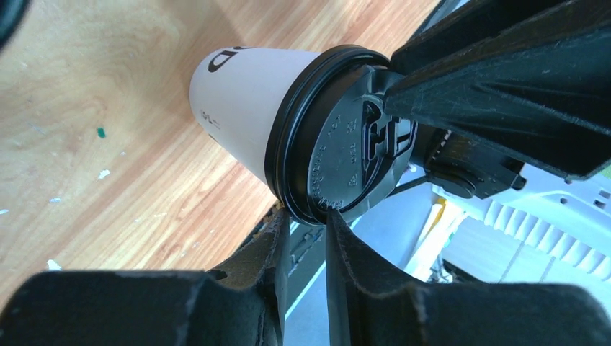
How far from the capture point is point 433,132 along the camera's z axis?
0.334 m

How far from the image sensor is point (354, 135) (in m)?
0.135

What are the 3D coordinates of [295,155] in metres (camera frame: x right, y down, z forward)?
(-0.006, -0.008, 0.123)

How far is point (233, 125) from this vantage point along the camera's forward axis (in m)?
0.150

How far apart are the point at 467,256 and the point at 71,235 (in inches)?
135.47

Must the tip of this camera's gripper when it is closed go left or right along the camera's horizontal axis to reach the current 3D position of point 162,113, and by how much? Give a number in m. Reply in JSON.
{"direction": "left", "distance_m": 0.090}

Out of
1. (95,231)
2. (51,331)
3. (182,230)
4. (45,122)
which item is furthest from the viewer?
(182,230)

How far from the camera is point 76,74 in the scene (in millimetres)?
153

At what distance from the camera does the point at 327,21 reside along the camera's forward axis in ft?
0.834

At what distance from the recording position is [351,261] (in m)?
0.084

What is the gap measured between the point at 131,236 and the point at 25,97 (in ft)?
0.334

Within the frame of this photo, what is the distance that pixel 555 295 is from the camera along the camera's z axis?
1.30 inches

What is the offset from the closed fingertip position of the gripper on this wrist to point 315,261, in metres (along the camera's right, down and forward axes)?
(0.007, 0.091, 0.248)

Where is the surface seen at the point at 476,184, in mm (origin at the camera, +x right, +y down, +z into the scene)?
(162, 9, 304)

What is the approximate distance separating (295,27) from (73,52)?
144mm

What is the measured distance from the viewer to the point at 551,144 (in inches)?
4.67

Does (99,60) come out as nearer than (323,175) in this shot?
No

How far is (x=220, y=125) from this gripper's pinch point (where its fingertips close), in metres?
0.065

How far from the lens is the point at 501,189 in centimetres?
29.2

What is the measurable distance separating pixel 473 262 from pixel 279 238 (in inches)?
135.98

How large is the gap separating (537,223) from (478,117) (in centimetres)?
45.6

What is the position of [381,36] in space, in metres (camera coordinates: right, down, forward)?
(0.071, -0.140, 0.311)

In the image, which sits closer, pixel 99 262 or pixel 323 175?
pixel 323 175

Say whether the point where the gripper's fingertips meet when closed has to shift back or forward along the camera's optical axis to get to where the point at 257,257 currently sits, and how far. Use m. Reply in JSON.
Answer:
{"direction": "back", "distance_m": 0.063}

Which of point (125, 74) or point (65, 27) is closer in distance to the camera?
point (65, 27)

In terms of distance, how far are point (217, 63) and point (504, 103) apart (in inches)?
5.62

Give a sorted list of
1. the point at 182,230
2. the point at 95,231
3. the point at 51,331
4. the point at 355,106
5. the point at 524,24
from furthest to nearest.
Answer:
the point at 182,230, the point at 95,231, the point at 355,106, the point at 524,24, the point at 51,331
